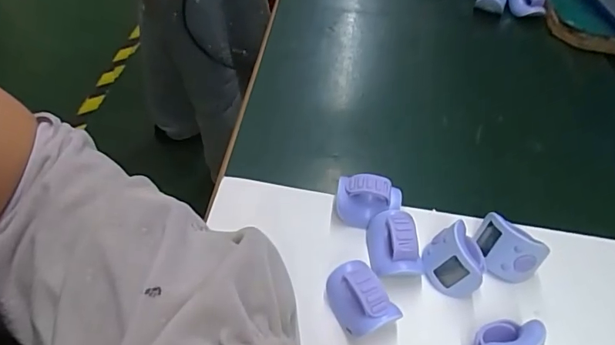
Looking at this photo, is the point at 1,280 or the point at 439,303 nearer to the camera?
the point at 1,280

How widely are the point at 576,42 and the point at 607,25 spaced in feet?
0.11

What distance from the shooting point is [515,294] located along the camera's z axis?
278 millimetres

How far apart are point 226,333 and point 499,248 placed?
17.6cm

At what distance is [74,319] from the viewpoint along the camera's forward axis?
19.9 cm

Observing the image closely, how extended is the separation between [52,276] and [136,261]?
4.4cm

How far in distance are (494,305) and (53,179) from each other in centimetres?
25.2

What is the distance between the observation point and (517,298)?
277mm

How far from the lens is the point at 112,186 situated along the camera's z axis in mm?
237

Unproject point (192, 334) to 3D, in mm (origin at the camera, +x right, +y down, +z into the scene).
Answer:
(-43, 60, 172)

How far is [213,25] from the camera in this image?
788 mm

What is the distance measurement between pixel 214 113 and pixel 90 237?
79.4 centimetres

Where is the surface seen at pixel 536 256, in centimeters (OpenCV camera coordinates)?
(13.4, 4.9, 27.2)

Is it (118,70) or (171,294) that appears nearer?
(171,294)

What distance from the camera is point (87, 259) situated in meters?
0.21

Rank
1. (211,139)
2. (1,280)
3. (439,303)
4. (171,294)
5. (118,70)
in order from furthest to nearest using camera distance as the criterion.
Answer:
1. (118,70)
2. (211,139)
3. (439,303)
4. (1,280)
5. (171,294)

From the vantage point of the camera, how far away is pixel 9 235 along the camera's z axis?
0.22 meters

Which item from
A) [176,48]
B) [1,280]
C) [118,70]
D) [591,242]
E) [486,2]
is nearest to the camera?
[1,280]

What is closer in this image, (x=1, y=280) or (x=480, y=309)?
(x=1, y=280)

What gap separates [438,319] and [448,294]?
1.6 cm

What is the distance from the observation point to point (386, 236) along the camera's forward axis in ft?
0.91

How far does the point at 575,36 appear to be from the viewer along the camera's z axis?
0.46 meters

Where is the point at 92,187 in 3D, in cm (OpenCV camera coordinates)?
(-10.9, 0.8, 23.4)
